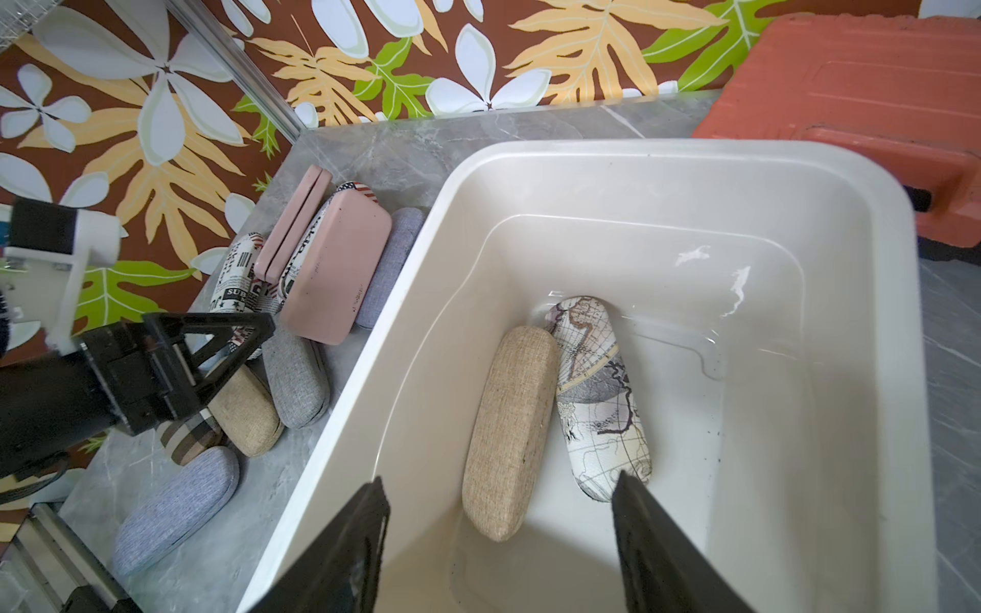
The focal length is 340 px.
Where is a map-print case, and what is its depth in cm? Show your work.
Location: (600, 393)
Edges: (558, 407), (631, 389)
Apparent size = √((631 - 558)² + (407 - 389)²) = 75 px
Real size ≈ 5.9 cm
Distance from the camera = focal length × real size / apparent size = 340 × 5.9 / 75 = 26.7 cm
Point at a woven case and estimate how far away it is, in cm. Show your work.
Location: (510, 430)
Edges: (474, 424), (546, 442)
Apparent size = √((546 - 474)² + (442 - 424)²) = 74 px
Real size ≈ 6.1 cm
Distance from the camera = focal length × real size / apparent size = 340 × 6.1 / 74 = 28.0 cm
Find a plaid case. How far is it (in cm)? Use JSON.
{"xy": [187, 438], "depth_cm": 41.7}
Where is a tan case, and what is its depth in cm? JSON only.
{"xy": [245, 419], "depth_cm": 39.8}
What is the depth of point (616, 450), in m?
0.255
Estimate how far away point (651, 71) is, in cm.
44.9
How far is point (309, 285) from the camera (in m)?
0.367
